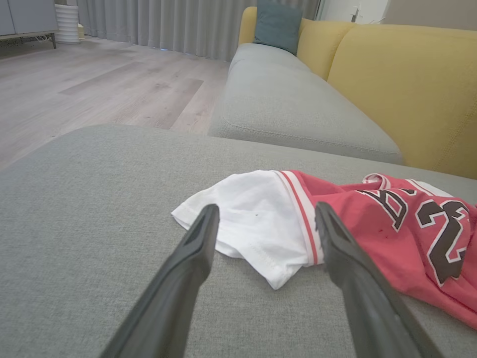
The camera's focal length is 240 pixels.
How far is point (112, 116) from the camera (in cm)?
129.2
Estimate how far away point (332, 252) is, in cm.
8.2
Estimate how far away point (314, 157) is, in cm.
44.2
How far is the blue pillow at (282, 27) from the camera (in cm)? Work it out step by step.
Physical span: about 44.0 cm
Opposite edges: (256, 24), (298, 30)
Span in pixels = sqrt((298 - 256)^2 + (30 - 24)^2) = 42 px
Distance from the camera = focal length * physical span / span in pixels = 240 * 44.0 / 42 = 251.4 cm
